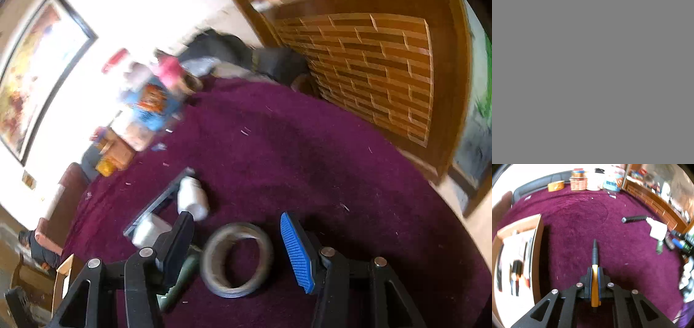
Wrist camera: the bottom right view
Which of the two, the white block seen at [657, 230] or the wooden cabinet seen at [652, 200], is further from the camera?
the wooden cabinet
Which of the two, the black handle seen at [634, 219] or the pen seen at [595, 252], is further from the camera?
the black handle
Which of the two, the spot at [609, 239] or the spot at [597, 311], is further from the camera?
the spot at [609, 239]
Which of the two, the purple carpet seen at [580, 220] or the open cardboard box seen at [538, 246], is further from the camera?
the purple carpet
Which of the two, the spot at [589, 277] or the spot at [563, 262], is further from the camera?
the spot at [563, 262]
